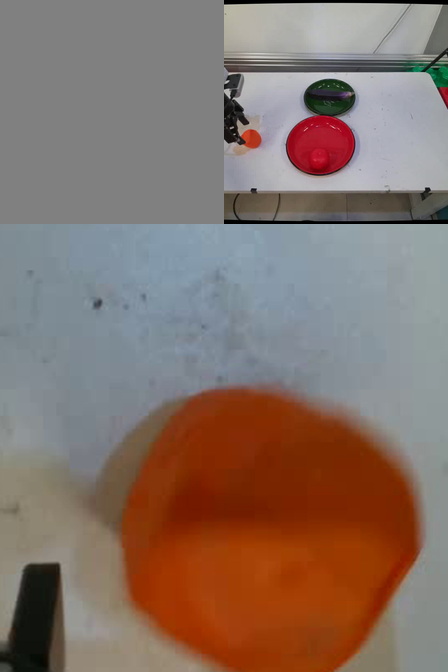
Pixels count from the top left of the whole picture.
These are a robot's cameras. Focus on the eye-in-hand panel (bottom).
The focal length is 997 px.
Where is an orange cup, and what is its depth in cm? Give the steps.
Pixel: (270, 537)
Opposite edges: (144, 459), (383, 606)
Span in the image = sqrt((383 - 144)^2 + (606 - 459)^2) = 281 px
Physical span ≈ 6.5 cm
Depth = focal length * physical span / span in the image = 997 * 6.5 / 281 = 23.1 cm
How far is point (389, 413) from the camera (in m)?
0.26
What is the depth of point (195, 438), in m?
0.22
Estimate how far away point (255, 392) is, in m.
0.25
